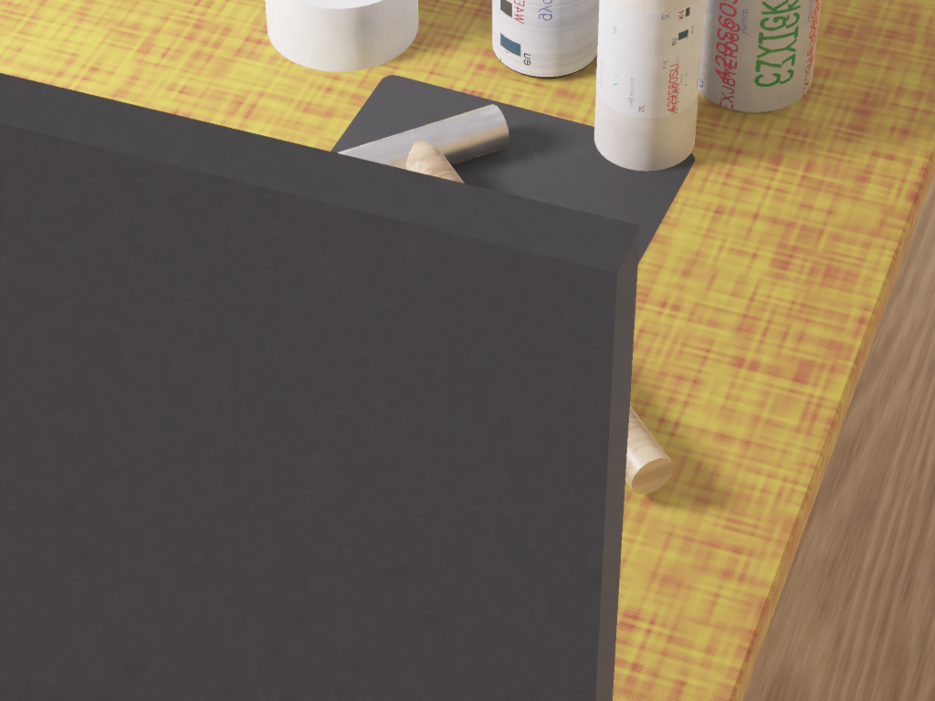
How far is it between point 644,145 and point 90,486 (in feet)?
2.379

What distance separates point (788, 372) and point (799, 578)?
45.74 inches

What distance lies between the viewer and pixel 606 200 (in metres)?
1.467

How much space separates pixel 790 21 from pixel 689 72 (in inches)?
2.94

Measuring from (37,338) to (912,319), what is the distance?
6.863 ft

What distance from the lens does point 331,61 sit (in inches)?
60.98

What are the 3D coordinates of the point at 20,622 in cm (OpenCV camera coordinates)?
(-15.4, 9.4, 86.9)

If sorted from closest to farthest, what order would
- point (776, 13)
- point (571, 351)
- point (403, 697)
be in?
1. point (571, 351)
2. point (403, 697)
3. point (776, 13)

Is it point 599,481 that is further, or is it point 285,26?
point 285,26

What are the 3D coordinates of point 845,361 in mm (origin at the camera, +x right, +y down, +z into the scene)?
(205, 6, 1372)

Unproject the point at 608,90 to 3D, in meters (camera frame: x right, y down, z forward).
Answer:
(0.081, -0.150, 1.459)

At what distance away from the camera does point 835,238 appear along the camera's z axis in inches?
56.81

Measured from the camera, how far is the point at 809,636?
2445 mm

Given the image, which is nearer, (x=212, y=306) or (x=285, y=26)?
(x=212, y=306)

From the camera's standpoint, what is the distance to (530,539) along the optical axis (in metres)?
0.742

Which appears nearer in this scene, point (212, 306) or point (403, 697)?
point (212, 306)

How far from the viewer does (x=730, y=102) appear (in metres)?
1.517

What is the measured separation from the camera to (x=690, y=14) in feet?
4.641

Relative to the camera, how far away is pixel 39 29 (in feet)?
5.203

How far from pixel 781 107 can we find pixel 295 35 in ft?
0.980

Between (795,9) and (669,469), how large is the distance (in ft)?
1.061

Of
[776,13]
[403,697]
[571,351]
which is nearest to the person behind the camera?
[571,351]

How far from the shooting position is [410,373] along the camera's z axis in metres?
0.712
